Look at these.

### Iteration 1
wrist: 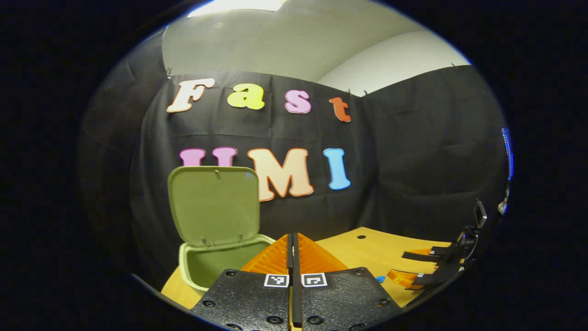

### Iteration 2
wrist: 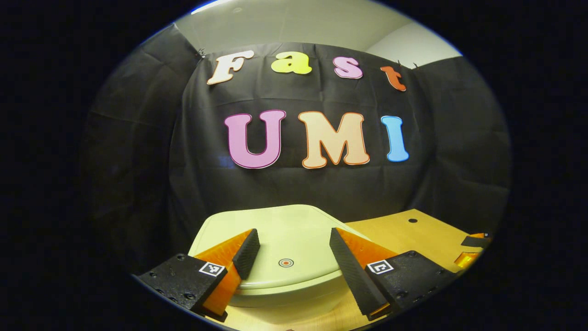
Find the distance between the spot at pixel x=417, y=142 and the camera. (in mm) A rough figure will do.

635 mm.

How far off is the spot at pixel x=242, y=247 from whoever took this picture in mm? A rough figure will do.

108 mm.

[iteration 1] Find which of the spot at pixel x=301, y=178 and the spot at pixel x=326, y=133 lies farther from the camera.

The spot at pixel x=326, y=133.

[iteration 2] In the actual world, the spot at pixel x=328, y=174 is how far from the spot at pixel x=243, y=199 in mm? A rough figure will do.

413 mm.

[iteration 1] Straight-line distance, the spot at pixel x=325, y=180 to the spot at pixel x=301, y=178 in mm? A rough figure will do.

152 mm.

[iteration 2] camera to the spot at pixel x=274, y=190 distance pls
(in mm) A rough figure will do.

650 mm.

